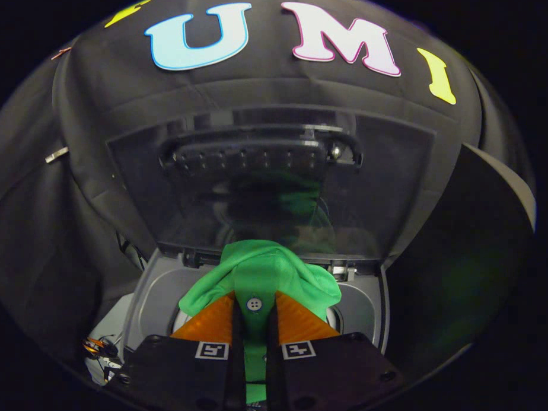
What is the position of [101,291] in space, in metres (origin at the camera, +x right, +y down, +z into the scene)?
(-1.048, 0.598, 0.708)

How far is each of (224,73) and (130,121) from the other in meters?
0.335

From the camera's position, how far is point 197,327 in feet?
0.262

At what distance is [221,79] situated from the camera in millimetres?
396

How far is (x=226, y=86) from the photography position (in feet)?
1.355

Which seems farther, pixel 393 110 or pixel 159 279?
pixel 393 110

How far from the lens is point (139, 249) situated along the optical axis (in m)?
0.856

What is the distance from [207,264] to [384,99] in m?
0.664

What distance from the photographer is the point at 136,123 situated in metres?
0.439

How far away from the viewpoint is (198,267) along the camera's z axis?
0.841ft

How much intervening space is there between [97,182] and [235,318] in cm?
84.4

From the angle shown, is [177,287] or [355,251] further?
[177,287]

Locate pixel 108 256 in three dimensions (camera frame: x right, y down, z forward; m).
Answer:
(-0.871, 0.303, 0.718)

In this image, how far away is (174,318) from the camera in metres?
0.238

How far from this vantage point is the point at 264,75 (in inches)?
15.68

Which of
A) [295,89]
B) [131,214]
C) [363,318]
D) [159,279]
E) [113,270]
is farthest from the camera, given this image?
[113,270]

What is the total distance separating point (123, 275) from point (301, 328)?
1.265 metres

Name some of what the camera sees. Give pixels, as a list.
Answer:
- booth wall (50, 242)
- white button (254, 304)
- washing machine lid (205, 194)
- handle bar (258, 147)
- green garment (258, 277)
